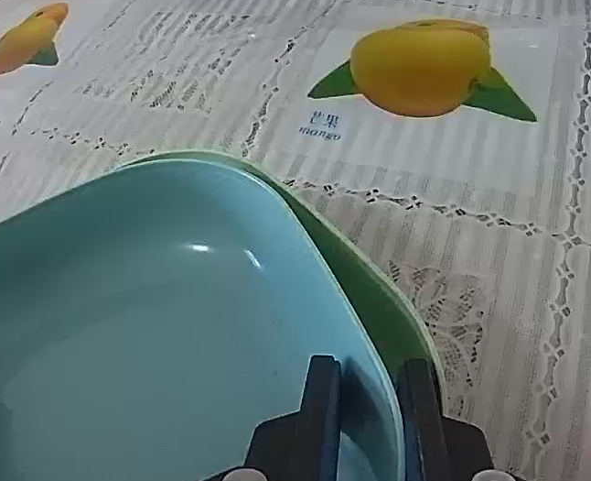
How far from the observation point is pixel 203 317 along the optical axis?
5.99 inches

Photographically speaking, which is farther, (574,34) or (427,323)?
(574,34)

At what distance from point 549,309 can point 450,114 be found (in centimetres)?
8.6

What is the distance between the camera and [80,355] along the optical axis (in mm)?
155

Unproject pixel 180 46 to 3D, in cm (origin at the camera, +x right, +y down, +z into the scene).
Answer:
(-5.9, -9.5, 26.5)

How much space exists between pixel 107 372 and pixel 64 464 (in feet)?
0.098

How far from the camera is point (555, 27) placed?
0.221m

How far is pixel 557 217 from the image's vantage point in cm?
17.4

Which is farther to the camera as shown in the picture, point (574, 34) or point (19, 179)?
point (19, 179)

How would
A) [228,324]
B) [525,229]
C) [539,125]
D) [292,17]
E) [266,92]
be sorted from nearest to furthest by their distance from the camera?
1. [228,324]
2. [525,229]
3. [539,125]
4. [266,92]
5. [292,17]

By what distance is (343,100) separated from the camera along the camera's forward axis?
0.716 ft

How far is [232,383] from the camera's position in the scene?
142 millimetres

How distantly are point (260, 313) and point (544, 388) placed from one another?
0.083 m

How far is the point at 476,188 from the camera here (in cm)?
18.7

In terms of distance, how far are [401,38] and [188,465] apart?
184 millimetres

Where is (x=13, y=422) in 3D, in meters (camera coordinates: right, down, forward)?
(-0.086, 0.054, 0.149)

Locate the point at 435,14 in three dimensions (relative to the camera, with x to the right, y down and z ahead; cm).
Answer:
(6.3, -10.6, 24.3)

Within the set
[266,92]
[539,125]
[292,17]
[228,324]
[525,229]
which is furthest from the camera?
[292,17]

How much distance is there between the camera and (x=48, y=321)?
0.162 metres

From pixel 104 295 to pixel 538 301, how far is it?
0.131m

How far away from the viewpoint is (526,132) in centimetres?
19.6

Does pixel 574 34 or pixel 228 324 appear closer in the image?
pixel 228 324

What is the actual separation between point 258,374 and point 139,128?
13.8 centimetres
